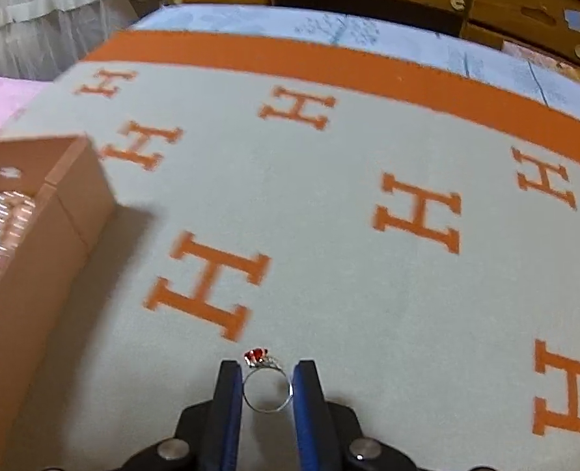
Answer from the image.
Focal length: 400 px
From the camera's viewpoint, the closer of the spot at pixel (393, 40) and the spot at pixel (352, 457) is the spot at pixel (352, 457).
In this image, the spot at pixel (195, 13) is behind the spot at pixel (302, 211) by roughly 0.217 m.
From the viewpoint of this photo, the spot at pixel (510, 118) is 0.271 m away.
